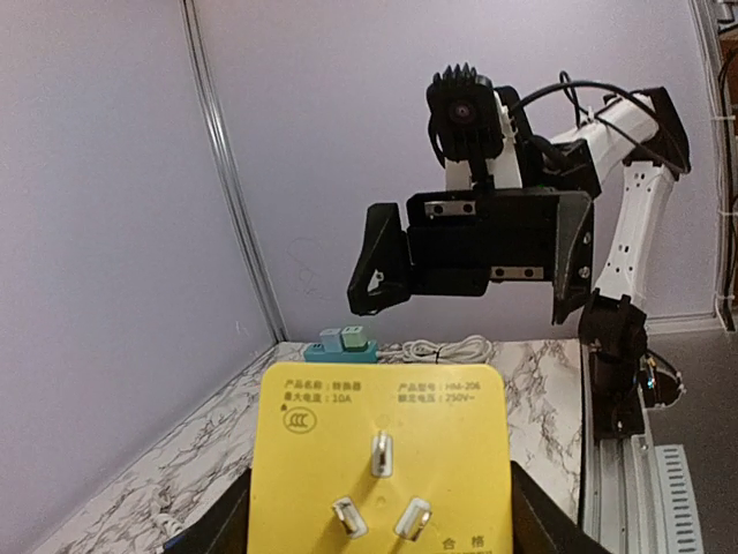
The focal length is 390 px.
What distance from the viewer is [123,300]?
25.07 inches

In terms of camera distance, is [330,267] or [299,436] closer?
[299,436]

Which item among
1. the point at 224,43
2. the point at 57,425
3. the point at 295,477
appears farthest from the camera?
the point at 224,43

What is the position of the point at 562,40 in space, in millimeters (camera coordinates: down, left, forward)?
(-404, -308, 509)

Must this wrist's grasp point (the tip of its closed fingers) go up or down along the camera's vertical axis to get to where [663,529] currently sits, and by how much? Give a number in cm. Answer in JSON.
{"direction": "down", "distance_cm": 19.0}

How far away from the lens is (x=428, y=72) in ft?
2.050

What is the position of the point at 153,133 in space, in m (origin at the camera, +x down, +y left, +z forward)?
(-0.326, 0.480, 0.704)

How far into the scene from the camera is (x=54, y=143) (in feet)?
1.662

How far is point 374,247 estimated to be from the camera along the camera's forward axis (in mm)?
216

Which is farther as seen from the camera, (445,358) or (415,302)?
(415,302)

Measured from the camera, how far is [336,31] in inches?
25.86

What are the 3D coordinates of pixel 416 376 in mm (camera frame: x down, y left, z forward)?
(22, -10, 92)

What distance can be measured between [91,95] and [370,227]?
733mm

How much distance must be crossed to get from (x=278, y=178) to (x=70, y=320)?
0.532m

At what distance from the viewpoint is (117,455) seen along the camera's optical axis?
568 mm

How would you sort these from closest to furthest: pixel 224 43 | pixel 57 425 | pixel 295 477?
pixel 295 477, pixel 57 425, pixel 224 43

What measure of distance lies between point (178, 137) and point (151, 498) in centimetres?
73.2

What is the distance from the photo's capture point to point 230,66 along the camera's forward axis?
780mm

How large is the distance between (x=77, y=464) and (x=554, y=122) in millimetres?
1005

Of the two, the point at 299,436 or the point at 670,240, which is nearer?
the point at 299,436

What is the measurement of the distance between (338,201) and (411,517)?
30.27 inches

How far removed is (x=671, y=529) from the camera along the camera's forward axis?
0.257m

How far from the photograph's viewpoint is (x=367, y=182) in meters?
0.760

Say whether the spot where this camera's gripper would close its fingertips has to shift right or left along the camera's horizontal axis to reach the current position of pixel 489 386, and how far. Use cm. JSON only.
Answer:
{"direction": "right", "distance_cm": 2.7}

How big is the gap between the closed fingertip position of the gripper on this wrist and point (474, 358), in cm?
59.9

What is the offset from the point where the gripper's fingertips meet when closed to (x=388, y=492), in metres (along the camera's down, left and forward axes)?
(-0.007, -0.002, -0.014)

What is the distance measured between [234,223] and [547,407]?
0.789m
